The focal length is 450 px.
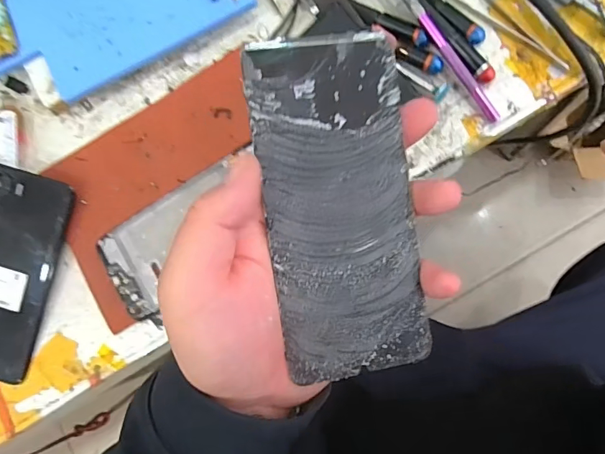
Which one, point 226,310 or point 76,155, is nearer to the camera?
point 226,310

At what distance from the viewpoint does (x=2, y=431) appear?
1.244 ft

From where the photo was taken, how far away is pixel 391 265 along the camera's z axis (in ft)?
0.722

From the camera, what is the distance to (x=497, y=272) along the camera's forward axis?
3.191 ft

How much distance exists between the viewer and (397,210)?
21.9cm

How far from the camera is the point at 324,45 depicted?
20.9cm

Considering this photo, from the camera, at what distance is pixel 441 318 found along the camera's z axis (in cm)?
107.2

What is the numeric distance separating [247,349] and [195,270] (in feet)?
0.130

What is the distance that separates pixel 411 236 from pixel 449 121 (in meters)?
0.151

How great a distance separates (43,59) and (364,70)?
0.294m

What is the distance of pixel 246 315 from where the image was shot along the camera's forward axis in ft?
0.626

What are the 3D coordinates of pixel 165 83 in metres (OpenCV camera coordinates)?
(-0.112, -0.118, 0.382)

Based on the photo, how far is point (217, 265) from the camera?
190mm

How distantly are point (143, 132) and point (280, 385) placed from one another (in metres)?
0.252

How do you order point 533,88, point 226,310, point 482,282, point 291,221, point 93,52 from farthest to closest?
point 482,282 → point 93,52 → point 533,88 → point 291,221 → point 226,310

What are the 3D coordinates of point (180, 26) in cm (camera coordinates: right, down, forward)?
(-9.4, -15.6, 36.2)

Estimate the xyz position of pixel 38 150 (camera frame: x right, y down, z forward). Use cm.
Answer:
(-22.1, -6.5, 40.1)

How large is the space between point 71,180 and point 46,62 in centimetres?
9.6

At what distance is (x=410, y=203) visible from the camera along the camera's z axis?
219 millimetres

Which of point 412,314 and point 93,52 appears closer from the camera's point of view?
point 412,314

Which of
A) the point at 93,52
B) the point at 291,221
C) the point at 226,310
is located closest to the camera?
the point at 226,310

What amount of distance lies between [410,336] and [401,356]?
0.011m

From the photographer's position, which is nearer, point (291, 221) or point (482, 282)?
point (291, 221)
